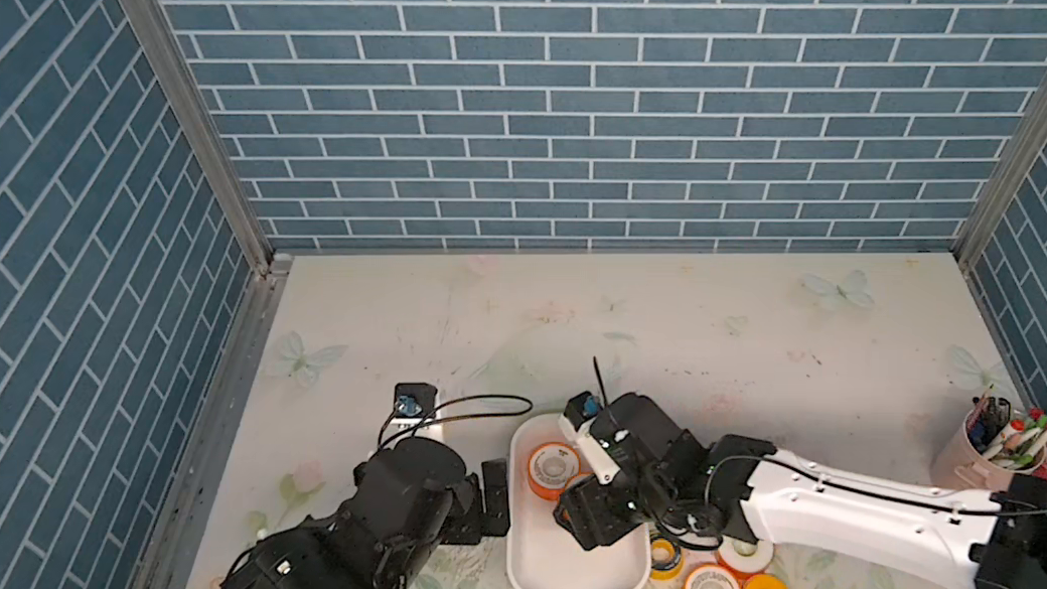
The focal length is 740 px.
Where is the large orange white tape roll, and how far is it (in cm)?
(741, 556), 88.9 cm
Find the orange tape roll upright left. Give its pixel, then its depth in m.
(548, 480), 0.941 m
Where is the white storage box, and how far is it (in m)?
(548, 564), 0.898 m
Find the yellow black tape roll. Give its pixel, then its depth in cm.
(666, 558), 90.2 cm
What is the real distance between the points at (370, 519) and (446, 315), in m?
0.645
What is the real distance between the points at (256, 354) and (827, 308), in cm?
88.3
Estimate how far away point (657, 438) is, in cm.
65.6
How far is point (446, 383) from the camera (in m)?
1.075
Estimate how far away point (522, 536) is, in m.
0.919
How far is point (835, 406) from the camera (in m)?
1.064
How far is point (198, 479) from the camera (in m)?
0.998
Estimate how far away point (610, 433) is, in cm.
66.1
